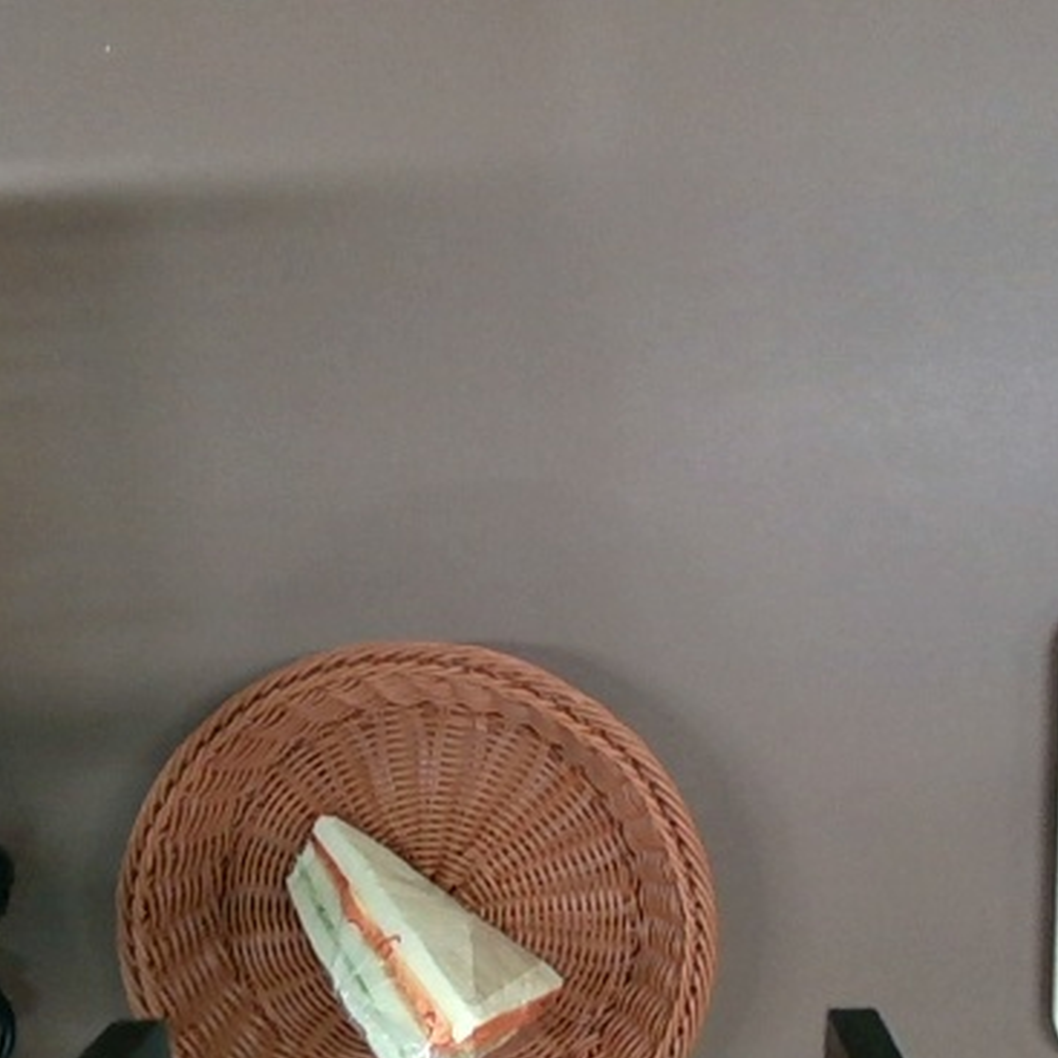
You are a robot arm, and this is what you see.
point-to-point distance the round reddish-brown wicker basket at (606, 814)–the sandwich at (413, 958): 0.128 m
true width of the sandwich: 0.071 m
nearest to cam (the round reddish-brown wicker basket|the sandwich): the sandwich
